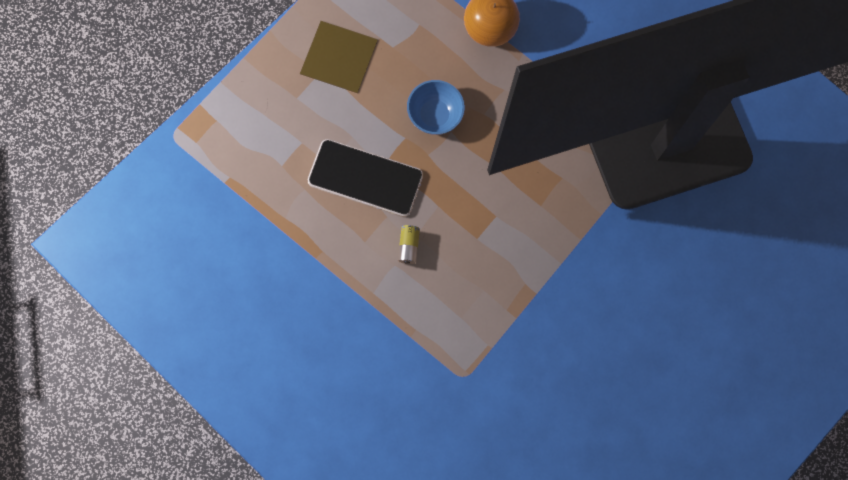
d(the battery at column 408, row 244, the phone at column 365, row 178) (m) = 0.12
depth of the spot at pixel column 738, row 100 (m) = 1.70
the bowl at column 435, row 107 camera depth (m) = 1.67
the battery at column 408, row 244 camera depth (m) = 1.60
the phone at column 365, row 178 distance from lens (m) = 1.64
